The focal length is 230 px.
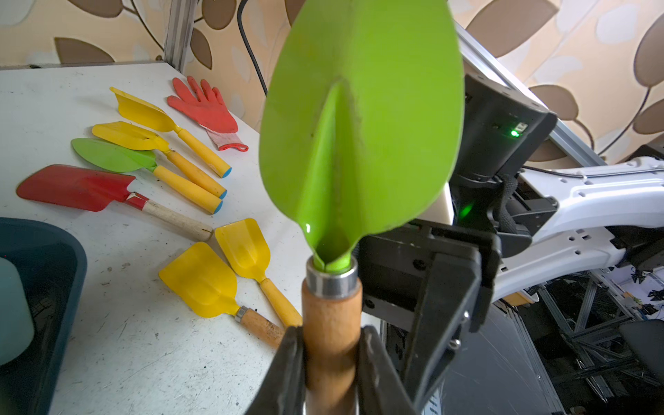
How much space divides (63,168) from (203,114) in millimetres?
271

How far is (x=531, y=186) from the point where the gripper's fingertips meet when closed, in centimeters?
23.6

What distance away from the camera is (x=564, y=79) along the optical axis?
468mm

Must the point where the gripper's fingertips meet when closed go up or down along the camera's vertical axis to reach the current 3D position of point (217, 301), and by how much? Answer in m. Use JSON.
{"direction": "down", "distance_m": 0.065}

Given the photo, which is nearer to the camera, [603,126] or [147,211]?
[147,211]

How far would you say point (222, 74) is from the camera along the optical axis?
63.3cm

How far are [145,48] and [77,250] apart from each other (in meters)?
0.561

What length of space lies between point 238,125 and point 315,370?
607 millimetres

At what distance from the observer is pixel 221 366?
267mm

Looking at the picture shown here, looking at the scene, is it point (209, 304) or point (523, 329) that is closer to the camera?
point (209, 304)

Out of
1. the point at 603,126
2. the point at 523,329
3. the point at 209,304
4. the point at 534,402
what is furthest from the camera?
the point at 523,329

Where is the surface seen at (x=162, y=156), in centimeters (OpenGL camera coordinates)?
(-29.2, 8.1, -40.1)

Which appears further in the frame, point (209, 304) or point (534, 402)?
point (534, 402)

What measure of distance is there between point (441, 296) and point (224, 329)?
283 mm

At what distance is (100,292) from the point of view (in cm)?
24.9

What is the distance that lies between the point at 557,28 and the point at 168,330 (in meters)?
0.775

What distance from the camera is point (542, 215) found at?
20.5 centimetres

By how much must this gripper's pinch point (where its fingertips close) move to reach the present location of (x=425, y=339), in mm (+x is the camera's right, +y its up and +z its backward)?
(41, -4, -6)

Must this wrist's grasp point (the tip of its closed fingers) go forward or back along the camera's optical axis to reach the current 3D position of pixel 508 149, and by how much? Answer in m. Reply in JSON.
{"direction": "forward", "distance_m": 0.064}

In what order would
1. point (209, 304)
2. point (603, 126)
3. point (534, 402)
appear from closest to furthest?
point (209, 304) < point (603, 126) < point (534, 402)

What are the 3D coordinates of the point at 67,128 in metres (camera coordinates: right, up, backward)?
(-0.390, 0.108, -0.341)

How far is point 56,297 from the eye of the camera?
0.708 ft

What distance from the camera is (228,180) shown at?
0.451m

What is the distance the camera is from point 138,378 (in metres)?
0.226

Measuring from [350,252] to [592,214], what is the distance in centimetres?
30.5

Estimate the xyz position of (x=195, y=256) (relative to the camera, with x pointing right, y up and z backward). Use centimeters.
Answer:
(-18.1, -6.2, -30.8)

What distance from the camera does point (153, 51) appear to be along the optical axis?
0.570 meters
